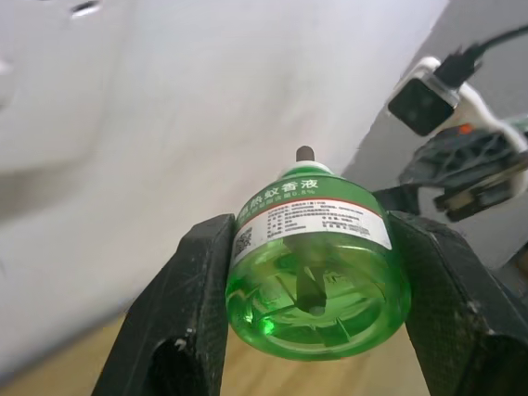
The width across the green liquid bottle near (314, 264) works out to 0.048 metres.
